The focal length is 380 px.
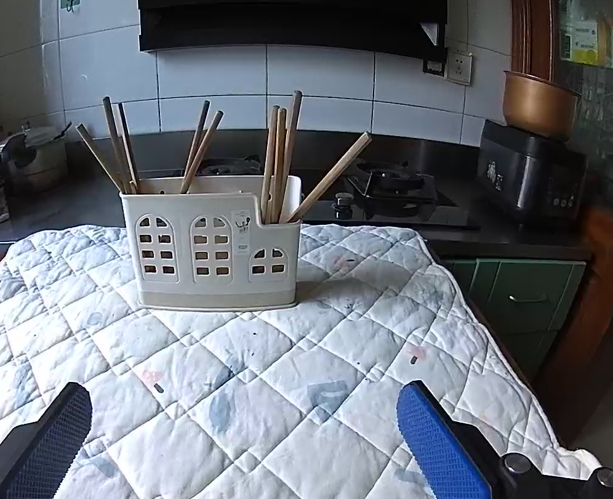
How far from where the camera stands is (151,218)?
377 millimetres

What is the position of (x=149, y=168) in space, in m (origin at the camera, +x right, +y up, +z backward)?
(-0.485, 0.264, -1.106)

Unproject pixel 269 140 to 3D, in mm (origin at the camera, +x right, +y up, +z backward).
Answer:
(-30, 97, -328)

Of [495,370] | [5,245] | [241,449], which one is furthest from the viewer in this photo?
[5,245]

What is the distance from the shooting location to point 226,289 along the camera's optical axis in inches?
16.78

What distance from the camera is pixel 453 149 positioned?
3.939 ft

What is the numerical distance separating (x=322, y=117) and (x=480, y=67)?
0.60 metres

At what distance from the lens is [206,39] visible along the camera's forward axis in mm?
929

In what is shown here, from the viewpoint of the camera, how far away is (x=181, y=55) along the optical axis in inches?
39.23

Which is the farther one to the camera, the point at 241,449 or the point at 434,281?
the point at 434,281

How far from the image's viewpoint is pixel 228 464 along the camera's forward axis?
251mm

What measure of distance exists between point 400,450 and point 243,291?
24.8 cm

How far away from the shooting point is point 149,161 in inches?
43.19

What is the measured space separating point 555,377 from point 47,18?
1959 mm

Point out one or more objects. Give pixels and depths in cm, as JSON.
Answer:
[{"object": "chopstick holder", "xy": [212, 249], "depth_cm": 40.1}, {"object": "tabletop", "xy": [243, 446], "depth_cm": 26.9}]

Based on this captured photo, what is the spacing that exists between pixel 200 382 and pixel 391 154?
3.389ft

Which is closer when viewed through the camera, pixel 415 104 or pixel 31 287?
pixel 31 287

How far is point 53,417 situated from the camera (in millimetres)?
71
